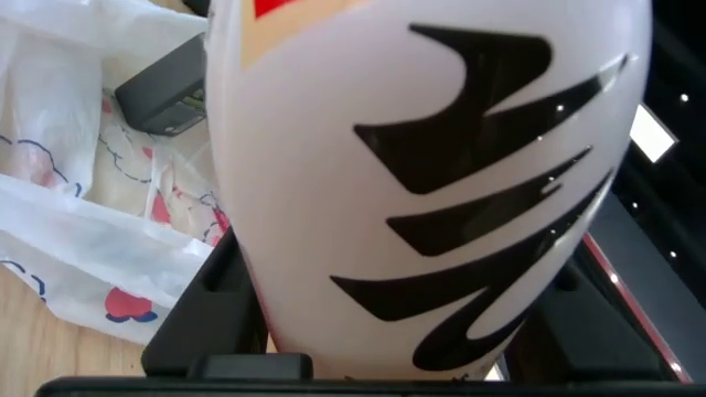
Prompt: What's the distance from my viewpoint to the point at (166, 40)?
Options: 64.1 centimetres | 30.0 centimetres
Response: 30.0 centimetres

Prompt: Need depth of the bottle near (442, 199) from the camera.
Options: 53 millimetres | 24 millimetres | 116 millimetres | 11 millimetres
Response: 53 millimetres

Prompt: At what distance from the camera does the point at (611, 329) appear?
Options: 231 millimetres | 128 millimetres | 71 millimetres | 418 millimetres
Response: 71 millimetres

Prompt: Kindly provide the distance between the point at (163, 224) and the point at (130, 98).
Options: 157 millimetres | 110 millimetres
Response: 110 millimetres

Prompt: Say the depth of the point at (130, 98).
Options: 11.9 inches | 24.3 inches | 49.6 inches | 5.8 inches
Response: 11.9 inches

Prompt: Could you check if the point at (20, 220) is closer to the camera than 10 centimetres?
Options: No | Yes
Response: No

